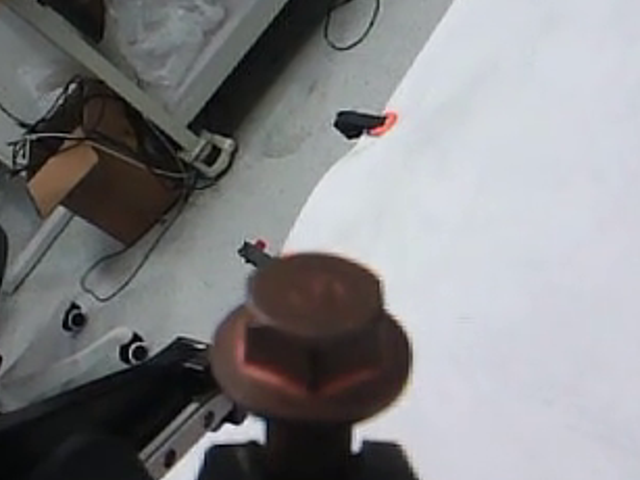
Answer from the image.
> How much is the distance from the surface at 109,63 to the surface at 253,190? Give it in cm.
42.7 centimeters
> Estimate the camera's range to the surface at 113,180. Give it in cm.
235.8 centimeters
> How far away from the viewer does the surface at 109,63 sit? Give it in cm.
220.7 centimeters
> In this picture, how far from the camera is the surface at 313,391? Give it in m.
0.094 meters
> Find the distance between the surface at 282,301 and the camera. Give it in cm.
9.6 centimeters
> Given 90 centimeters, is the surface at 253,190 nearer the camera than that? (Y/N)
N
